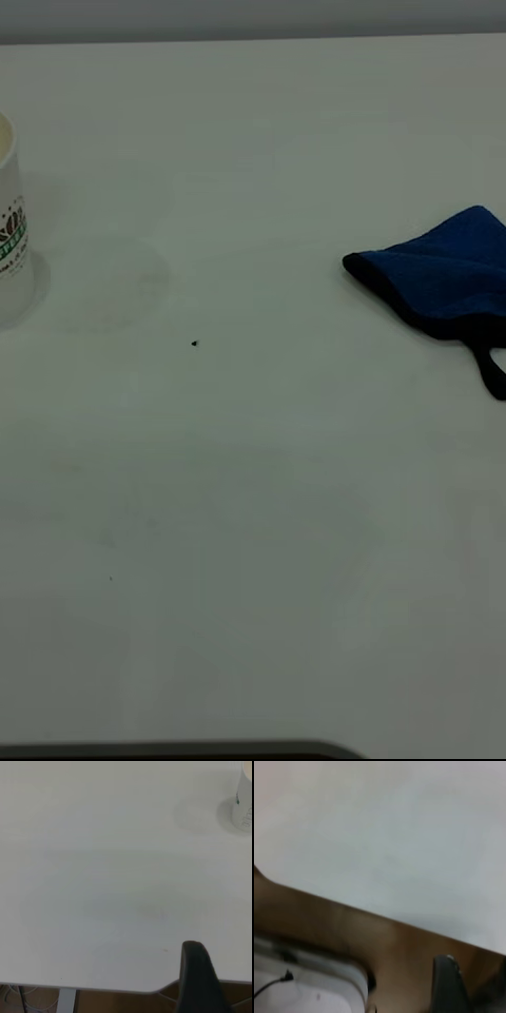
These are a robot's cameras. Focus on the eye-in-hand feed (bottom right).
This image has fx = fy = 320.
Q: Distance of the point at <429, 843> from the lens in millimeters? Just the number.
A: 441
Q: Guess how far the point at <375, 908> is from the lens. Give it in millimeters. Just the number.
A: 437
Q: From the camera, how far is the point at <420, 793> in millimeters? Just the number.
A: 442
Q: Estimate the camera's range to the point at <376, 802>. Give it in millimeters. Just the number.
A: 441
